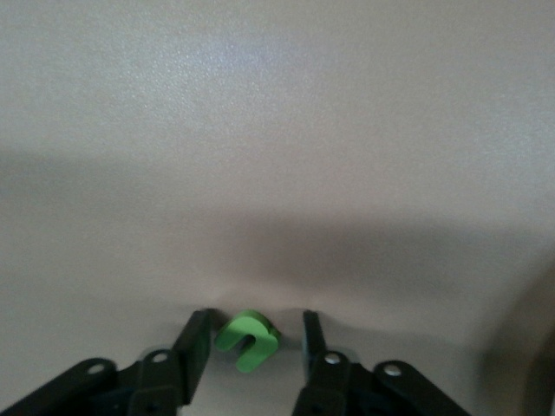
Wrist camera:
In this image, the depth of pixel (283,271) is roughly 15.6 centimetres.
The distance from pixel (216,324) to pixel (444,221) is 11.6 centimetres.
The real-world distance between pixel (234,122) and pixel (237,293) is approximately 7.9 centimetres.
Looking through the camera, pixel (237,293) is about 15.9 centimetres away.
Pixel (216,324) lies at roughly 16.1 centimetres from the camera.
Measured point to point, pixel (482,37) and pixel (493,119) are 3.4 centimetres apart.
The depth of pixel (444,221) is 14.9 centimetres.
